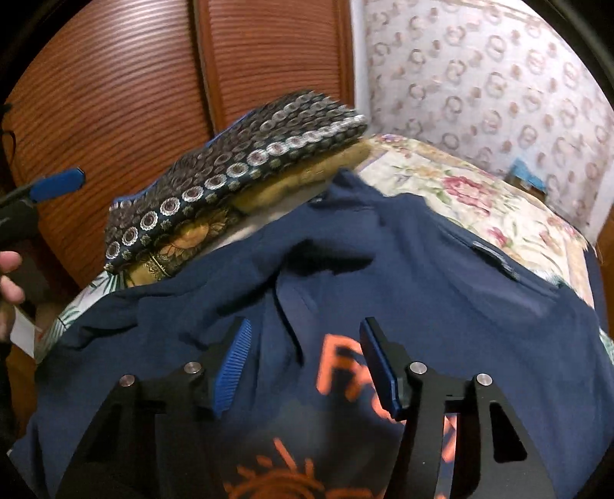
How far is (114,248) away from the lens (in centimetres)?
17.2

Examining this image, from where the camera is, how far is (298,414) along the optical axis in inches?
5.08

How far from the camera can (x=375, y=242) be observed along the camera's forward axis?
22.6 cm

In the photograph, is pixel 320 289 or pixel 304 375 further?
pixel 320 289

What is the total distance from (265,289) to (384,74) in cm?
198.0

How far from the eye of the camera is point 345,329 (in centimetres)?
17.1

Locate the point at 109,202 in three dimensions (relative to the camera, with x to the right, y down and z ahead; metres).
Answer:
(-0.588, -0.172, 0.502)

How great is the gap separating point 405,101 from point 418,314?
6.147 feet

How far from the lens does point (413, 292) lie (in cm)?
19.0

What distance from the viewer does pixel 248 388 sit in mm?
141

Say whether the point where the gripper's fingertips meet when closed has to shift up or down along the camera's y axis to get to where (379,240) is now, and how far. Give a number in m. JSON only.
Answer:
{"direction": "up", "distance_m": 0.058}

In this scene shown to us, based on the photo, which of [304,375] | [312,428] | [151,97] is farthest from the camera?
[151,97]

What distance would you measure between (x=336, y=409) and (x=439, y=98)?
1.86m

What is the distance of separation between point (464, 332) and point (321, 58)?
1.20 m

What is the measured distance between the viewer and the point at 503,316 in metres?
0.16

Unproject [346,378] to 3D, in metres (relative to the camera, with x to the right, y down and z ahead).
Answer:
(0.025, 0.078, 0.144)

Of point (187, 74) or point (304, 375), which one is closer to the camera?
point (304, 375)

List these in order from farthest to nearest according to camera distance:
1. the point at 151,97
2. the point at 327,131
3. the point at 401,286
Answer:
the point at 151,97 → the point at 327,131 → the point at 401,286

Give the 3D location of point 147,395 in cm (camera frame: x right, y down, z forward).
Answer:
(-5.0, 4.1, 5.2)

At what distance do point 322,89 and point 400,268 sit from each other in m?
1.10

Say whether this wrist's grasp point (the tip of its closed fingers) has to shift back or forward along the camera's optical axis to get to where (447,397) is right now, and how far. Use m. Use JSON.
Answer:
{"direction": "back", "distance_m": 0.073}

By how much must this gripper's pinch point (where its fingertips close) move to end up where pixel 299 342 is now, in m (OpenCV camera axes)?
(-0.008, 0.021, 0.033)

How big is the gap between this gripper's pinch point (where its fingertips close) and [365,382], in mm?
58

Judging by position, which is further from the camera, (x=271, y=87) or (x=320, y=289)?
(x=271, y=87)

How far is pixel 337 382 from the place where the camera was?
5.63 inches

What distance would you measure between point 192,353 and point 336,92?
1.29 metres

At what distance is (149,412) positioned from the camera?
0.05m
